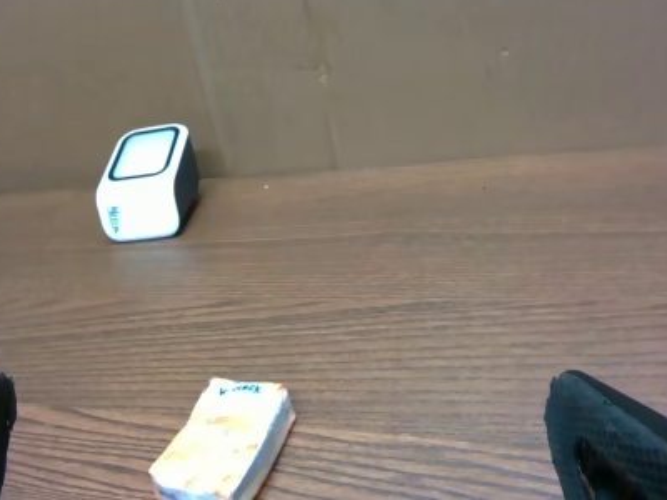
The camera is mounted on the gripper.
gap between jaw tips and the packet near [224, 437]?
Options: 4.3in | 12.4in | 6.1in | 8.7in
8.7in
